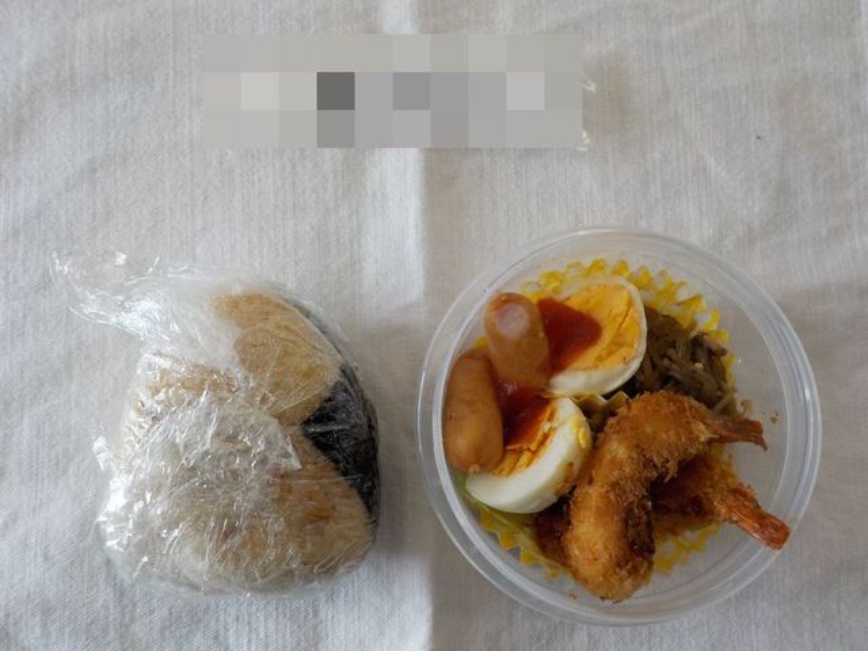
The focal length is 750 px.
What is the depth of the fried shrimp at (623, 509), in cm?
24.0
